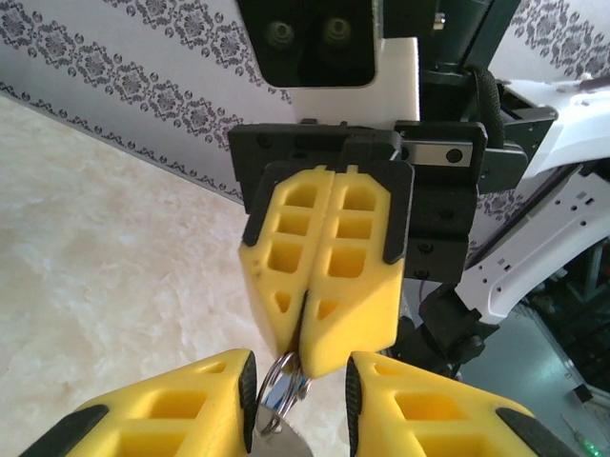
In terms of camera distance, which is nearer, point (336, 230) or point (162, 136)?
point (336, 230)

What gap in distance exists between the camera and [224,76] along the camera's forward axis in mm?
616

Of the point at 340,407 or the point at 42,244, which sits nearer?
the point at 42,244

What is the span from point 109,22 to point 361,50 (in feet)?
1.986

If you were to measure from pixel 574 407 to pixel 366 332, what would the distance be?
0.837 m

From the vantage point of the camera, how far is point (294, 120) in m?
0.658

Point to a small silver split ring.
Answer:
[278, 379]

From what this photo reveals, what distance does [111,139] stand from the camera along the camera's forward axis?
674mm

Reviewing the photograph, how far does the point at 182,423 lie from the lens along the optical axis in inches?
2.38

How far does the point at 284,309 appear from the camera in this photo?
108 mm

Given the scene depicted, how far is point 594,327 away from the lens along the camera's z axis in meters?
2.770

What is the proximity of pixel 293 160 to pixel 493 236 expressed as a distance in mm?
788

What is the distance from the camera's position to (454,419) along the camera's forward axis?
6.5cm

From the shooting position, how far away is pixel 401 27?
11.6cm

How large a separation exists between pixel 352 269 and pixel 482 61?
167 millimetres

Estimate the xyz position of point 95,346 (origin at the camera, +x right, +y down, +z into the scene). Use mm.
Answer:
(-189, 106, 346)

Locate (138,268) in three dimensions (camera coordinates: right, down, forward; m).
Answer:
(-0.187, 0.044, 0.437)

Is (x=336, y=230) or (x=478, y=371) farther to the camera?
(x=478, y=371)
